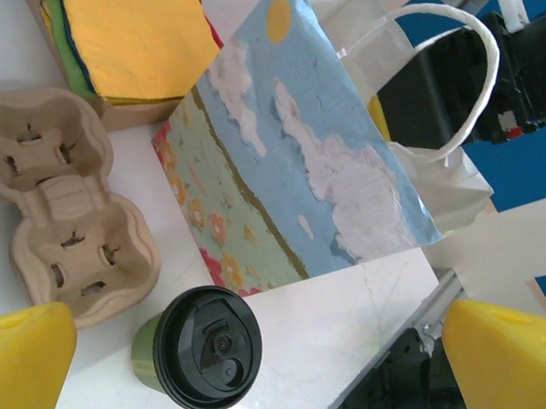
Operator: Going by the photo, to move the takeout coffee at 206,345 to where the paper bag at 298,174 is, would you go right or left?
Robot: right
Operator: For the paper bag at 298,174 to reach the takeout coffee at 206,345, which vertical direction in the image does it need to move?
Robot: down
